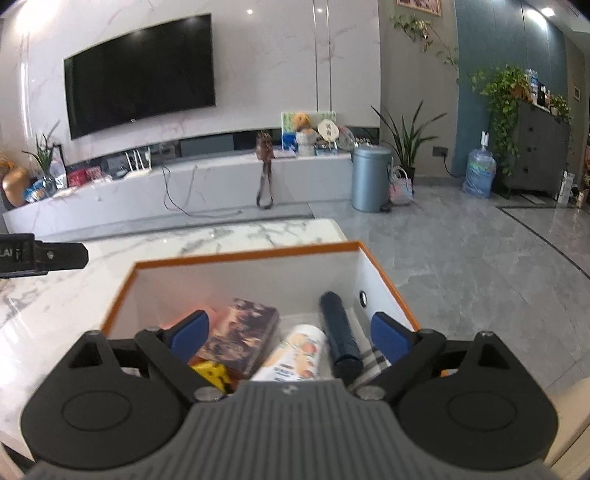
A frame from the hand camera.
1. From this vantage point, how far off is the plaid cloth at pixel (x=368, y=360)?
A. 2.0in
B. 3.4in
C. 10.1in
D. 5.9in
C.
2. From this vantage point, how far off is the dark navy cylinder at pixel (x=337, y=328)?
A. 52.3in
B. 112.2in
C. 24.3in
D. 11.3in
D.
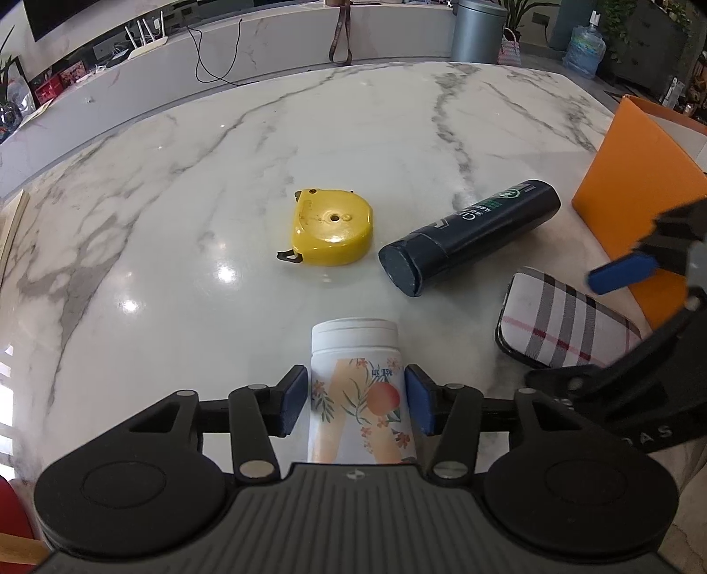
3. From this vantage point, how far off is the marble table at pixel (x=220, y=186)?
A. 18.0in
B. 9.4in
B.
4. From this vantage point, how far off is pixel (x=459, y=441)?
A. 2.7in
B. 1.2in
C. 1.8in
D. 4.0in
A.
